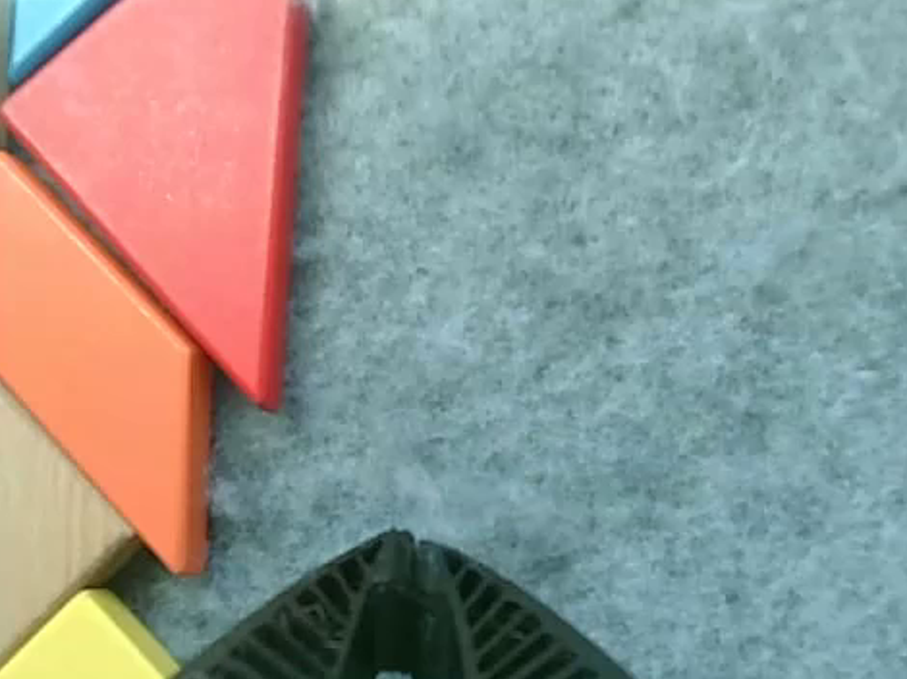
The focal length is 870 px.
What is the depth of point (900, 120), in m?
0.145
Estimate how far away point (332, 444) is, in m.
0.140
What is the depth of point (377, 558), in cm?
11.6
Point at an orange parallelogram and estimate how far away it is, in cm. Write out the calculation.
Pixel: (103, 357)
Opposite edges: (36, 417), (160, 306)
Size in pixels = sqrt((160 - 36)^2 + (417 - 306)^2) = 166 px
Real size ≈ 2.5 cm
Distance from the camera = focal length * real size / size in pixels = 870 * 2.5 / 166 = 13.1 cm
